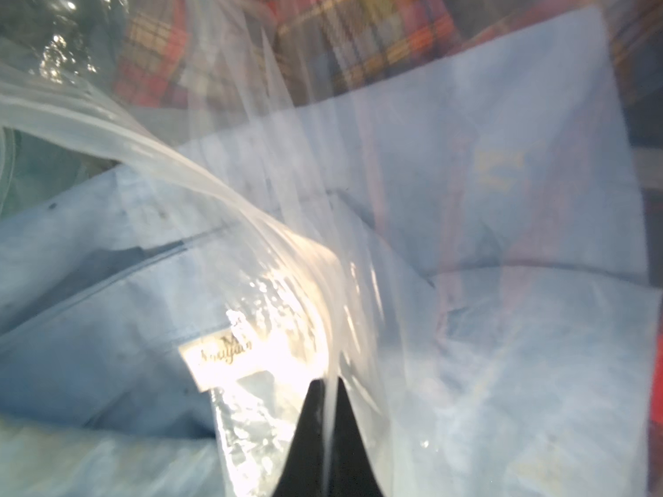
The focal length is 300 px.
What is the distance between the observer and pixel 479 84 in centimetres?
12.4

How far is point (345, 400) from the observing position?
84mm

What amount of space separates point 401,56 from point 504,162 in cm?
6.0

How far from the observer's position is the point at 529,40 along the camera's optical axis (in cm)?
12.0

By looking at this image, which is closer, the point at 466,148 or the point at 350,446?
the point at 350,446

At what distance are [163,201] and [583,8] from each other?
0.180m

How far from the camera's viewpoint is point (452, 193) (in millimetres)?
126

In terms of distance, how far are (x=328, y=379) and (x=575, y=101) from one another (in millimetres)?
137

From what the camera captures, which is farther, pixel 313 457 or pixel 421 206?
pixel 421 206

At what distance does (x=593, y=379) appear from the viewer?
116mm

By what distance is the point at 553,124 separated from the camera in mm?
122

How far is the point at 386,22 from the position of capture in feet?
0.421

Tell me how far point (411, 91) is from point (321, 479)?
0.432 ft

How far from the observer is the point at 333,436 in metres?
0.072

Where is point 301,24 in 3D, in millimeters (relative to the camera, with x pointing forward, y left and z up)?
(131, 14, 94)

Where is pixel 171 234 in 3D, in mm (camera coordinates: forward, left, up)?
(124, 69, 6)

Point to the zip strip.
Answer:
[152, 153]
